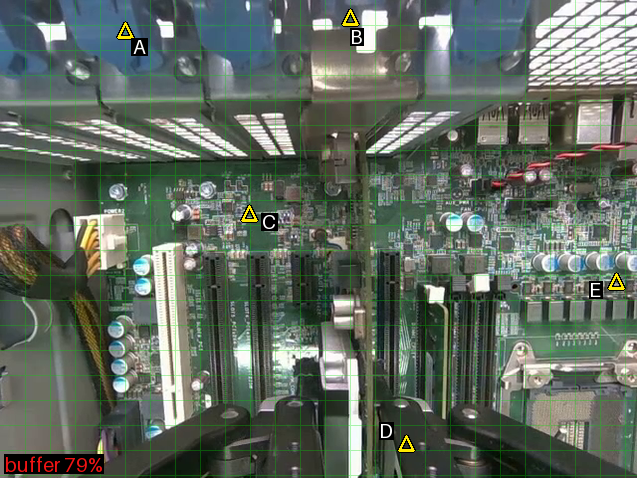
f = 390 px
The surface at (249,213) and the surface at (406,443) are 13 cm apart.
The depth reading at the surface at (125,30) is 6 cm.
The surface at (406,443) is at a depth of 8 cm.
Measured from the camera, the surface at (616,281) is 19 cm away.
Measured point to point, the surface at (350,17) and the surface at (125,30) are 4 cm apart.
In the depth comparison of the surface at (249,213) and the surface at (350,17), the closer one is the surface at (350,17).
